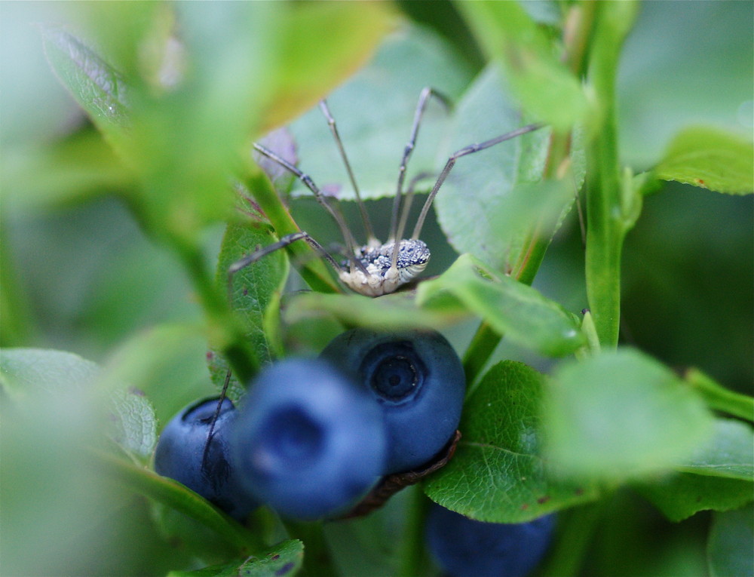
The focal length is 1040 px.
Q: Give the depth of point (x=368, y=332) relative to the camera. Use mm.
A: about 63 millimeters
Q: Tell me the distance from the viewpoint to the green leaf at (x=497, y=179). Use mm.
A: about 80 millimeters
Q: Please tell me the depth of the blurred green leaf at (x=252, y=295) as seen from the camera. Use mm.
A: about 66 millimeters
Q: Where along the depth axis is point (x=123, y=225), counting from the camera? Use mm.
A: about 113 millimeters
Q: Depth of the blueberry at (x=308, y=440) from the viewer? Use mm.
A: about 55 millimeters
